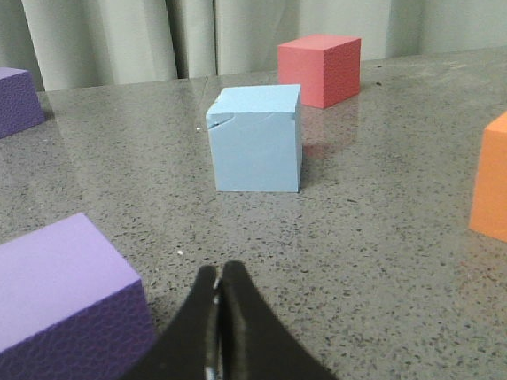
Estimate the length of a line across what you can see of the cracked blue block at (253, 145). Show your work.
Real size ~ 8.1 cm
Edge pixels: (252, 86), (255, 191)
Size in pixels = sqrt((255 - 252)**2 + (191 - 86)**2) = 105 px
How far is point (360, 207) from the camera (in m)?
0.281
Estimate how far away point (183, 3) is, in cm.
58.1
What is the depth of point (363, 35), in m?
0.589
